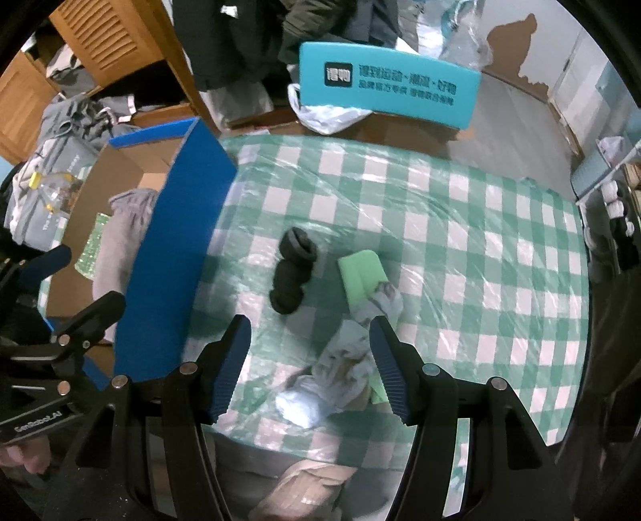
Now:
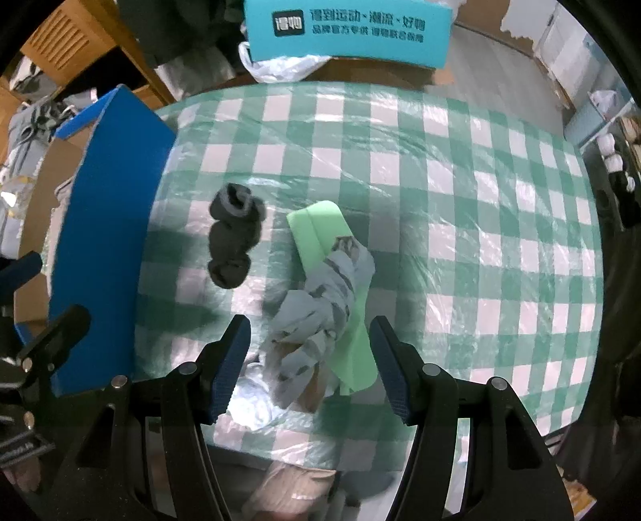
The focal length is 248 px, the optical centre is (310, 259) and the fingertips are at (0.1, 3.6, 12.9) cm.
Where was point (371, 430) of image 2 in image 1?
[391, 434]
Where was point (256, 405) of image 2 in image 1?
[310, 408]
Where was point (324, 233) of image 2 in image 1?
[367, 276]
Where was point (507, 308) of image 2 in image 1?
[502, 343]
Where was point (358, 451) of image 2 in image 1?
[379, 452]
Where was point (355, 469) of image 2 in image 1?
[374, 468]
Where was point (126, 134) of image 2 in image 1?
[200, 164]
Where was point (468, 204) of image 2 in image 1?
[477, 259]
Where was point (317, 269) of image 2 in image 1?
[363, 305]
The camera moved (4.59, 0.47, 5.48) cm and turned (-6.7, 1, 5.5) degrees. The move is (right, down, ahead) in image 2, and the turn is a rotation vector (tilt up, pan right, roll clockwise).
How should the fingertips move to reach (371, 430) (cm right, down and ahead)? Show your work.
In image 1: (391, 434)
Lens distortion: too large to triangulate
Depth by eye ≈ 17.5 cm
Right of the camera ≈ 5.4 cm
Down from the camera ≈ 15.1 cm
From the fingertips = (right, down, depth) - fingertips = (5.4, 15.1, 17.5) - (0.1, 3.6, 12.9) = (5.3, 11.5, 4.6) cm
Between the fingers? no
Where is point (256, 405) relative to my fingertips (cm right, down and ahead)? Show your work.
In image 1: (310, 408)
Lens distortion: too large to triangulate
Depth by eye ≈ 14.8 cm
Right of the camera ≈ -3.8 cm
Down from the camera ≈ 10.2 cm
From the fingertips = (right, down, depth) - fingertips = (-3.8, 10.2, 14.8) - (0.1, 3.6, 12.9) = (-3.9, 6.6, 1.9) cm
Between the fingers? no
